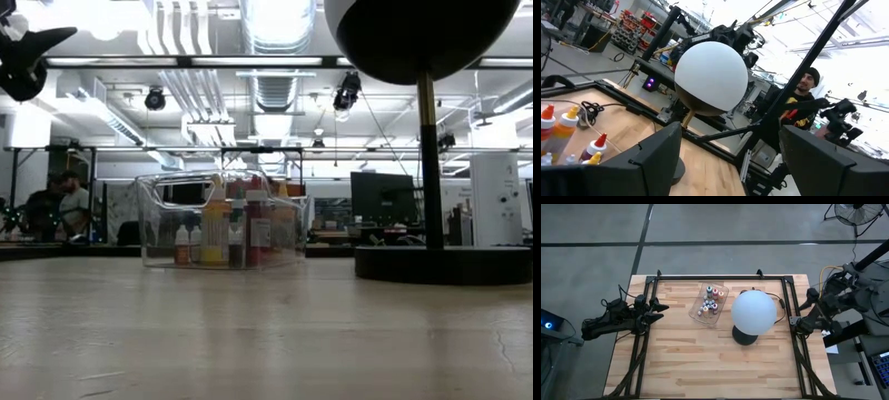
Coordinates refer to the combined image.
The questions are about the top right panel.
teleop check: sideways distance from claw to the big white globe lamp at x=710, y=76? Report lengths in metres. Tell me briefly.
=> It's 0.026m left.
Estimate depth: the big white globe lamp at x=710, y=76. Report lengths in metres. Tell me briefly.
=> Somewhere near 0.470m.
